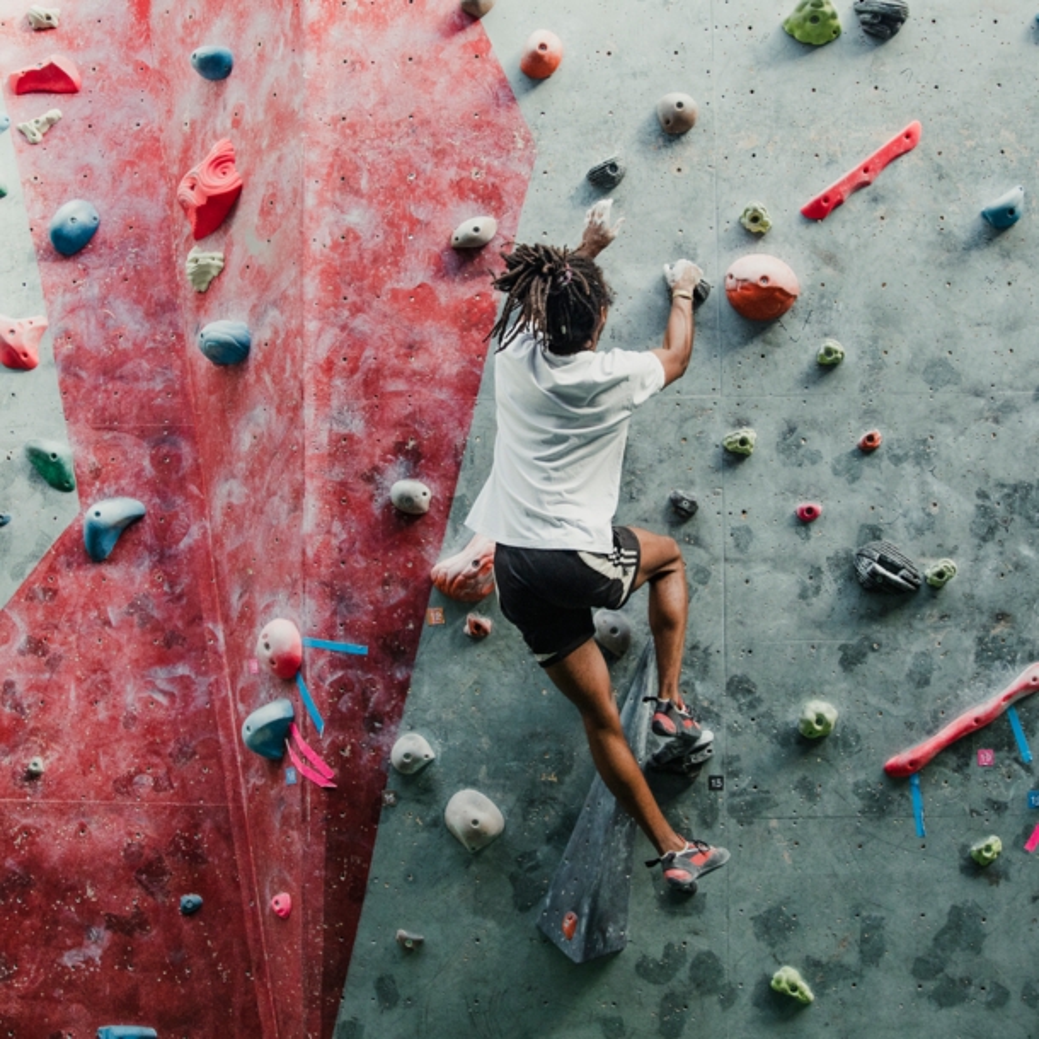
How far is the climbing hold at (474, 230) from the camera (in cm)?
426.6
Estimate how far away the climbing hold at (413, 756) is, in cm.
423.8
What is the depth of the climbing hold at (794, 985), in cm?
425.8
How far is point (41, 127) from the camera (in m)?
4.910
